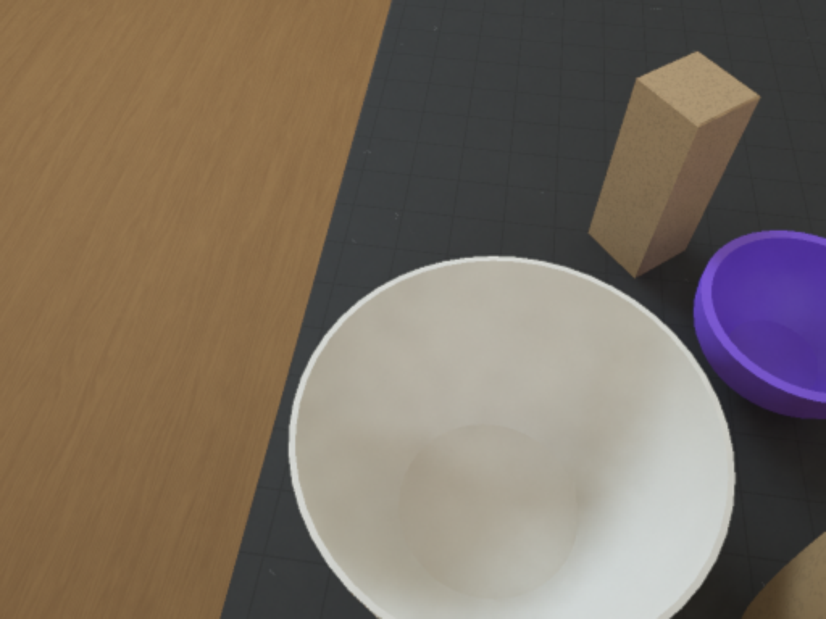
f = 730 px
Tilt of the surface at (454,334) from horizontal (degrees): 65
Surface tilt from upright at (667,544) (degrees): 22
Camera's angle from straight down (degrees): 35
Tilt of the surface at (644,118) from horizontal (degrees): 90
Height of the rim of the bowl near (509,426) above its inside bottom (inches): 3
